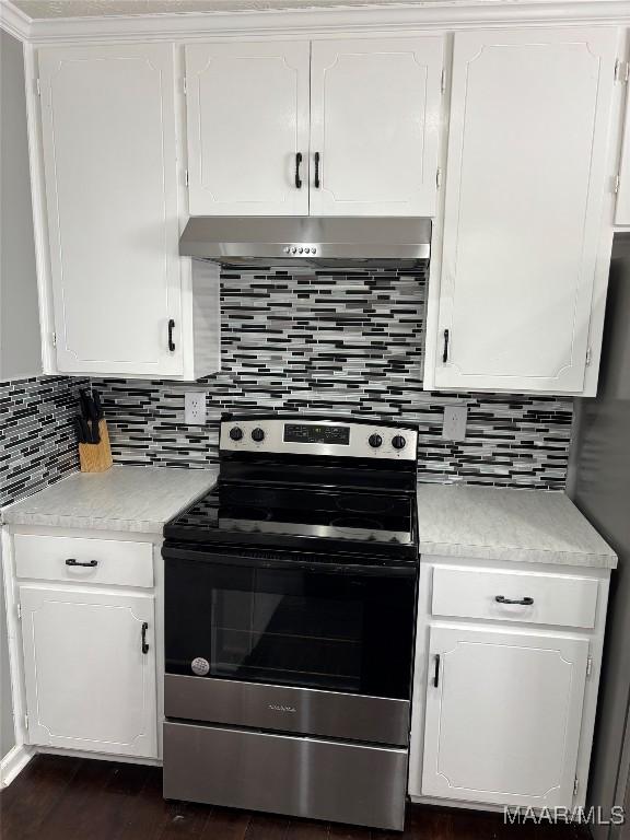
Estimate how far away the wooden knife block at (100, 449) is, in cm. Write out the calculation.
Edges: (99, 421), (106, 470)
True span ≈ 19.1 cm
Span in pixels = sqrt((106 - 99)^2 + (470 - 421)^2) = 49 px
Focal length ≈ 640 px
Distance = focal length * true span / span in pixels = 640 * 19.1 / 49 = 249.5 cm
